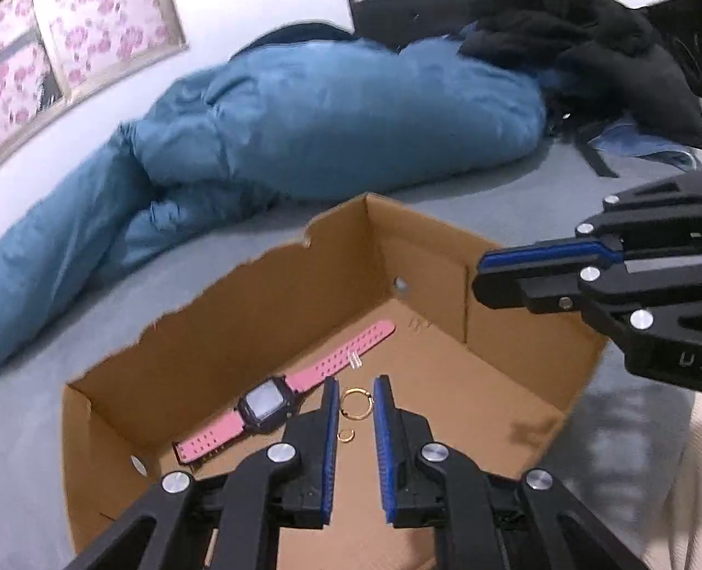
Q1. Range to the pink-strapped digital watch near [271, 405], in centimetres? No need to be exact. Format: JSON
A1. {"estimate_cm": 24}

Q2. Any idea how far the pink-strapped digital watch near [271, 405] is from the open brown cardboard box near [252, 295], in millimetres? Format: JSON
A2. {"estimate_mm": 86}

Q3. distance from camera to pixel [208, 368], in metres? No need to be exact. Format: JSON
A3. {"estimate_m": 0.25}

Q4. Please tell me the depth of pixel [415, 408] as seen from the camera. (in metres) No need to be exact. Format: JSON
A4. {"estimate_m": 0.23}

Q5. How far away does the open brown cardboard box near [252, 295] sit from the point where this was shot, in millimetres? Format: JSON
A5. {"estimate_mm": 249}

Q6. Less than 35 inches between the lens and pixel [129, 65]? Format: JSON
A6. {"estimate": false}

